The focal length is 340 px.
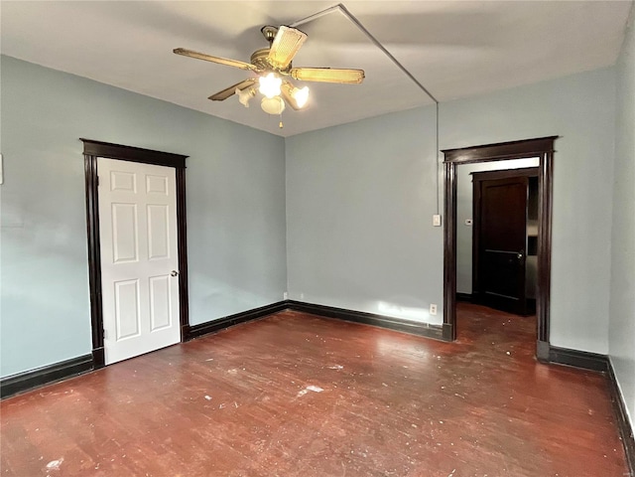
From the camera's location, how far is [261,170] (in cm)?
491

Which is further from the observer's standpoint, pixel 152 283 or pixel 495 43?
pixel 152 283

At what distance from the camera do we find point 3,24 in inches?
89.4

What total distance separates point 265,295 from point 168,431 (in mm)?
2788

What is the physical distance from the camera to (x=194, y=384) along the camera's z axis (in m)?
2.90

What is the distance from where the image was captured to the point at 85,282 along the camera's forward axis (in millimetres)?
3150

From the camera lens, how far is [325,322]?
4684 millimetres

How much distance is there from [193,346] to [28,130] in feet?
8.36

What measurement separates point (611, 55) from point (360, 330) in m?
3.59

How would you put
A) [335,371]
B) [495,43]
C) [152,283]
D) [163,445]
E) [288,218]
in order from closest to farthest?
[163,445], [495,43], [335,371], [152,283], [288,218]

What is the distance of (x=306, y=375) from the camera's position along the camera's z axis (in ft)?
9.98

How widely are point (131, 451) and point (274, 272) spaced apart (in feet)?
10.6

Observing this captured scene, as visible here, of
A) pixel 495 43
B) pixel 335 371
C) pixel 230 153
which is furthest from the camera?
pixel 230 153

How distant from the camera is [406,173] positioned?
163 inches

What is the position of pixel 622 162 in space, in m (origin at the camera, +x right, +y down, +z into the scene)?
(2.28, -0.57, 2.52)

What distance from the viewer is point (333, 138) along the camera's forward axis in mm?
4711

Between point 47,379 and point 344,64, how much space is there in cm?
371

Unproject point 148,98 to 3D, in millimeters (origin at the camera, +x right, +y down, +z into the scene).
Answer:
(-1794, -1478, 3580)

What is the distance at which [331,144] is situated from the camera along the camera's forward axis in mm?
4738

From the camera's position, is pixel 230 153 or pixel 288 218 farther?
pixel 288 218

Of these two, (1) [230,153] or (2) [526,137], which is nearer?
(2) [526,137]

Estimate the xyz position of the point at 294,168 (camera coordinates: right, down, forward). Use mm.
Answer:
(-358, -1075, 5188)

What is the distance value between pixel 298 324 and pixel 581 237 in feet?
10.8
